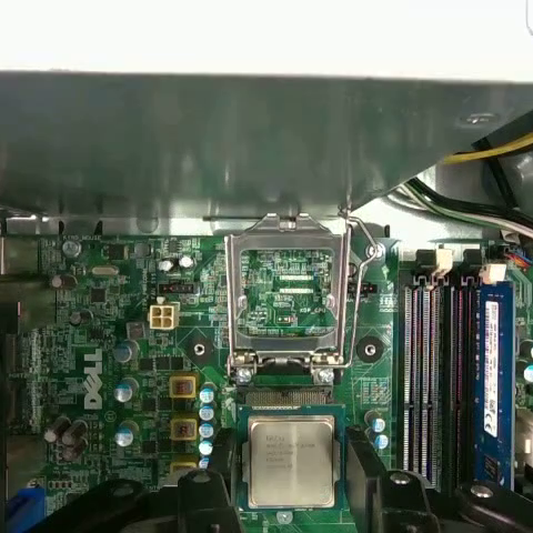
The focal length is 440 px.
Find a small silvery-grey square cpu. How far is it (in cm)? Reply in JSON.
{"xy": [290, 446], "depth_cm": 15.0}
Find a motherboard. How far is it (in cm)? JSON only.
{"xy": [129, 388], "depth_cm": 18.3}
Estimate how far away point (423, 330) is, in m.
0.19
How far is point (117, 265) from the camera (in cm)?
19.2
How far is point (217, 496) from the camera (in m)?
0.10
